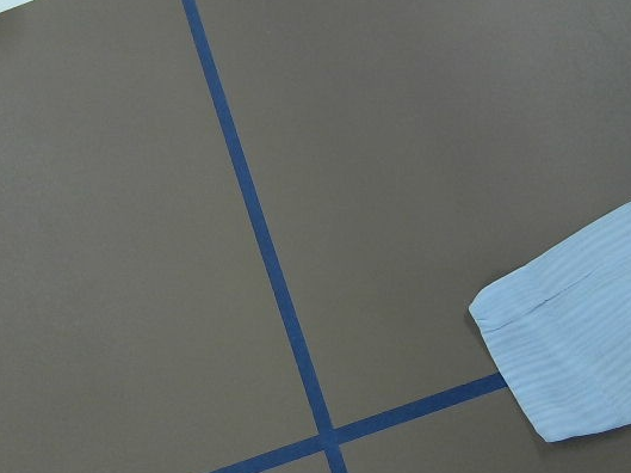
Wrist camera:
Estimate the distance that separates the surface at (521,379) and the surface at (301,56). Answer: 0.273 metres
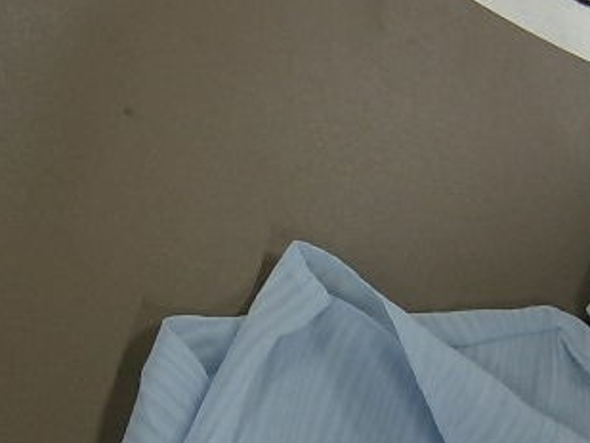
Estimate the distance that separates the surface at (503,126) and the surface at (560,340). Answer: 0.088 metres
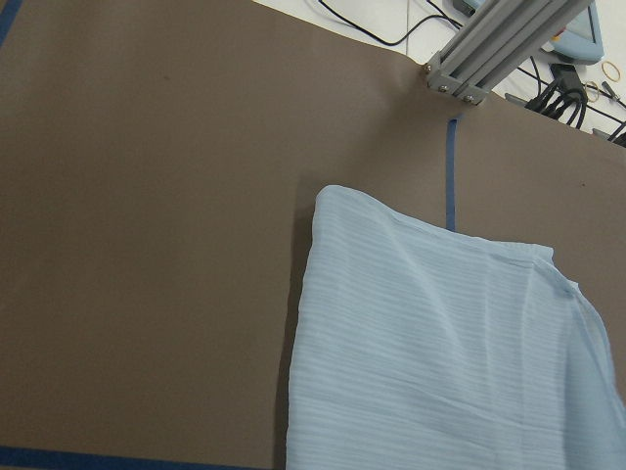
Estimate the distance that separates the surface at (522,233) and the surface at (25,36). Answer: 0.466 metres
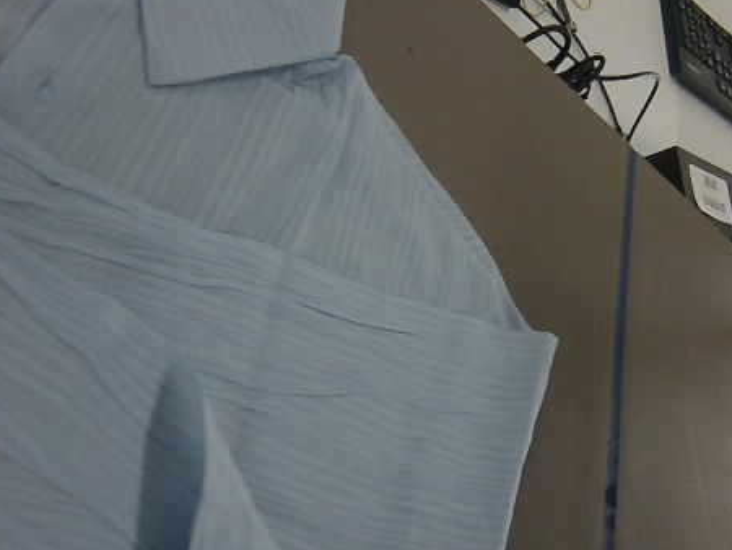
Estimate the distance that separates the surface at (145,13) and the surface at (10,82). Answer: 0.066 metres
